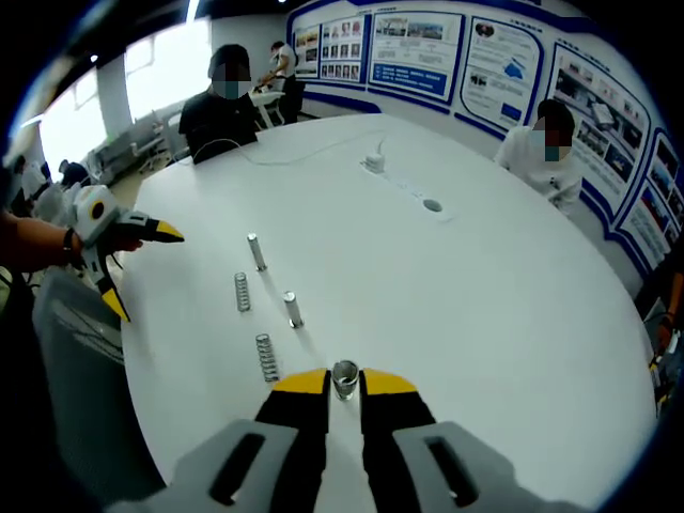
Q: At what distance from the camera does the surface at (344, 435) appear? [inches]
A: 6.7
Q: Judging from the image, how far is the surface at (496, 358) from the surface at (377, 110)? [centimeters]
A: 296.8
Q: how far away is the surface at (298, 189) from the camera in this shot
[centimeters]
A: 42.7
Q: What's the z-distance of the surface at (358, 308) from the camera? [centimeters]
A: 26.6
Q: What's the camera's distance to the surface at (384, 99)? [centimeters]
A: 216.5
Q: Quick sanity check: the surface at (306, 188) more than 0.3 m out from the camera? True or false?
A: true
